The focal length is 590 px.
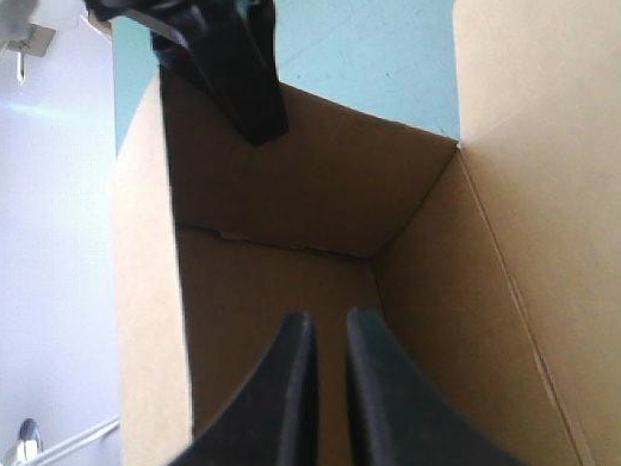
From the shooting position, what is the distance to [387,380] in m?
0.089

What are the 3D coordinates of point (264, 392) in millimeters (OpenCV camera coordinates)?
(-7, 23, 87)

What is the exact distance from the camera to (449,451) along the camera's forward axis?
0.234 ft

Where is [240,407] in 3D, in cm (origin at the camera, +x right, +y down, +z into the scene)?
(-1.0, 2.4, 8.4)

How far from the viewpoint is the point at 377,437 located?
7.6cm

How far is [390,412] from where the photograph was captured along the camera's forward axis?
0.081m

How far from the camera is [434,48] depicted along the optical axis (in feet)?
1.172

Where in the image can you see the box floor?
(267, 291)

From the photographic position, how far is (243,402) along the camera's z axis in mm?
85

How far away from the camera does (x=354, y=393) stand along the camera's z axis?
97 mm

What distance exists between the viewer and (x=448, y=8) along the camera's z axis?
354mm

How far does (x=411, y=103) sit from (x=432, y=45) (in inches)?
1.45
